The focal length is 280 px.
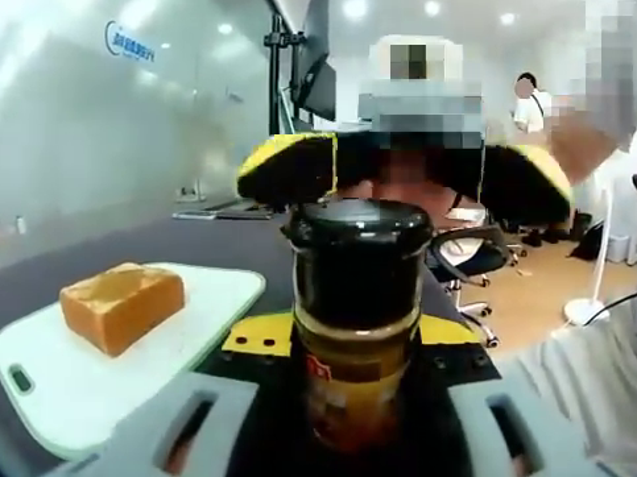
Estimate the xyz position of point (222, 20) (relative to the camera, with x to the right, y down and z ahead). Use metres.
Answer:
(-0.539, -1.085, 1.045)

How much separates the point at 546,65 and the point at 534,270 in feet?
7.219

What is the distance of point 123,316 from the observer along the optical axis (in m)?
0.160

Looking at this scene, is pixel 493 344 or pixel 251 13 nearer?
pixel 493 344

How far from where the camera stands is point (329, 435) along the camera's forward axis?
86 millimetres

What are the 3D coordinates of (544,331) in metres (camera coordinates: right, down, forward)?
(1.119, 0.537, 1.023)

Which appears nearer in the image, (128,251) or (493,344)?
(128,251)

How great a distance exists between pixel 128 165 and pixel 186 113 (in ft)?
1.287

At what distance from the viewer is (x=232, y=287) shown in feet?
0.934

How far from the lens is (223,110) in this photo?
1236 mm

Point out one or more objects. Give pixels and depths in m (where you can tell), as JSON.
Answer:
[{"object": "glass wall", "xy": [131, 41]}, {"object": "white cutting board", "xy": [74, 386]}, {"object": "dark pepper bottle", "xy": [356, 287], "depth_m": 0.068}]

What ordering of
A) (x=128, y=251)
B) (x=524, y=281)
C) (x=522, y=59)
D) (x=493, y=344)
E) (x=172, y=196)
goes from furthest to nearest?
1. (x=522, y=59)
2. (x=524, y=281)
3. (x=493, y=344)
4. (x=172, y=196)
5. (x=128, y=251)

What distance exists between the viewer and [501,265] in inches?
40.11

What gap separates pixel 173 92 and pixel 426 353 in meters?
1.104

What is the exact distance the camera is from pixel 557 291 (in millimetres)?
1325

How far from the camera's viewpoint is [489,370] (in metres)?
0.065

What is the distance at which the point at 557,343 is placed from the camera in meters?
0.264

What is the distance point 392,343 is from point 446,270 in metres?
1.035
